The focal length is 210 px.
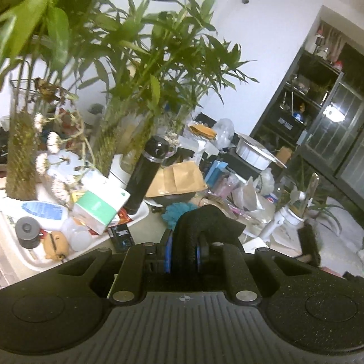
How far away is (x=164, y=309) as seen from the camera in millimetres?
52

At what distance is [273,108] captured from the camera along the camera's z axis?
133.4 centimetres

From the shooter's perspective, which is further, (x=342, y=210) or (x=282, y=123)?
(x=342, y=210)

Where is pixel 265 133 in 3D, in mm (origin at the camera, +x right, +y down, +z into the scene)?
(642, -374, 1485)

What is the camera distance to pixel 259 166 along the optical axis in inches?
40.41

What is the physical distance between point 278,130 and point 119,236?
134.4cm

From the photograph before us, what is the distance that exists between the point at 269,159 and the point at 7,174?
105.3 centimetres

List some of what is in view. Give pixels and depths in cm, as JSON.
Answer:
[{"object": "white tray", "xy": [31, 260], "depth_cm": 30.4}]

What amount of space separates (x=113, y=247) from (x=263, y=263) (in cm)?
43.9

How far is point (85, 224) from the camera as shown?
0.426m

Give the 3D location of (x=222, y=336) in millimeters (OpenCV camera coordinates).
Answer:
(10, 39, 41)

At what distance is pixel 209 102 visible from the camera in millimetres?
1548

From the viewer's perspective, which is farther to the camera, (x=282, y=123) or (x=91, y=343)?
(x=282, y=123)

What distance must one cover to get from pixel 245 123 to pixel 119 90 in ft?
3.968

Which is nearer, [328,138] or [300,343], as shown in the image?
[300,343]

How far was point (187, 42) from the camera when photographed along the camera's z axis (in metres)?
0.424

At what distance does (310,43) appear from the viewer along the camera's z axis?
3.457 ft

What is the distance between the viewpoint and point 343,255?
4.001 ft
